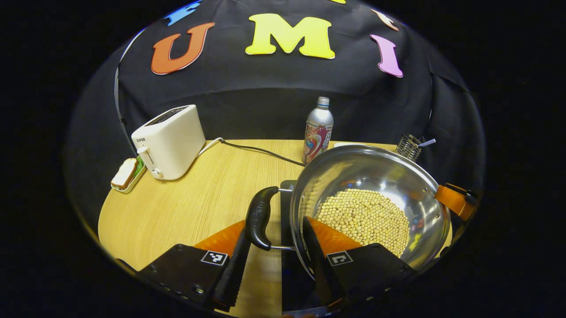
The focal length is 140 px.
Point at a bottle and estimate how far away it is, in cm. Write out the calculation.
Location: (318, 130)
Edge pixels: (305, 129), (331, 132)
Size in pixels = √((331 - 305)² + (132 - 129)²) = 26 px
Physical size ≈ 5.7 cm
Distance = focal length · physical size / size in pixels = 140 · 5.7 / 26 = 30.7 cm
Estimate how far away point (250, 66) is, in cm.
39.9
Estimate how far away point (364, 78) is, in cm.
41.0
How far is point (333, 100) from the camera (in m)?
0.490
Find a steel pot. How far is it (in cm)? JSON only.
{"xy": [388, 176], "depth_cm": 21.5}
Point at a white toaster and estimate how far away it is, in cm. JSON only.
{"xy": [170, 141], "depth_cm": 23.7}
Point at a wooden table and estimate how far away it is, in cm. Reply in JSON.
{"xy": [185, 208], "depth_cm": 22.0}
